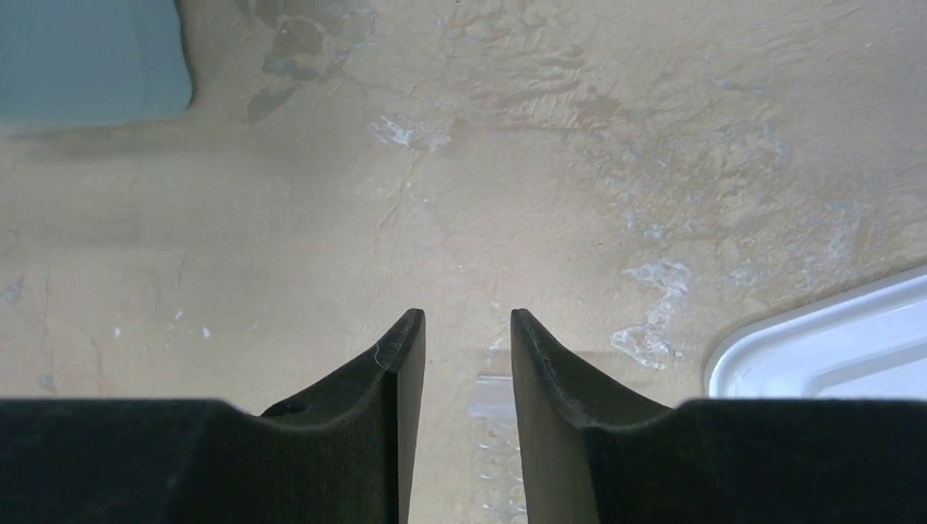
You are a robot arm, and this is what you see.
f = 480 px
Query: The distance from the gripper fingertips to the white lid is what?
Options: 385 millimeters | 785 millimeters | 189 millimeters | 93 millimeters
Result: 189 millimeters
